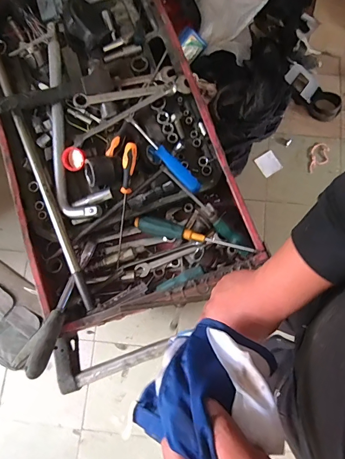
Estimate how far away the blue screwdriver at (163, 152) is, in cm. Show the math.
Edge pixels: (127, 120), (198, 191)
Physical span parallel to the image plane ≈ 18.0 cm
Apparent span = sqrt((198 - 127)^2 + (191 - 120)^2) = 100 px
Focal length ≈ 360 px
Depth = focal length * physical span / apparent span = 360 * 18.0 / 100 = 64.8 cm
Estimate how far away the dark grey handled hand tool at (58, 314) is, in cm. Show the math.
Edge pixels: (88, 242), (29, 379)
Physical span parallel to the image plane ≈ 24.4 cm
Apparent span = sqrt((88 - 29)^2 + (379 - 242)^2) = 149 px
Depth = focal length * physical span / apparent span = 360 * 24.4 / 149 = 59.0 cm
